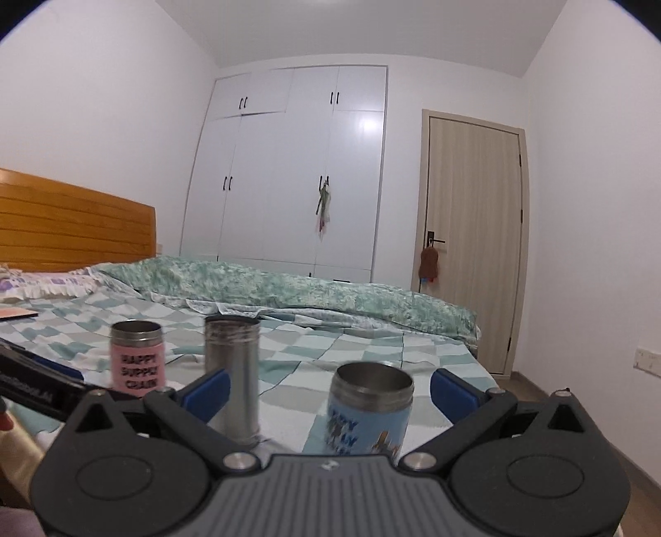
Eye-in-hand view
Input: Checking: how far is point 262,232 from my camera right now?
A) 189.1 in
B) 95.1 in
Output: B
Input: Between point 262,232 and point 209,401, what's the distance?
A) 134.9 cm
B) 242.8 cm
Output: B
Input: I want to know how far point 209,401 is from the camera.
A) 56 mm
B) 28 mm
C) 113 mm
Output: C
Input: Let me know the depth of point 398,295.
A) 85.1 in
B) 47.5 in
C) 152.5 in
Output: B
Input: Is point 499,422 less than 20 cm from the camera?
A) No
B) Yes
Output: B
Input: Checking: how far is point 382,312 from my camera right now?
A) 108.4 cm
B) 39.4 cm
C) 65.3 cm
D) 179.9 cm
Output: A
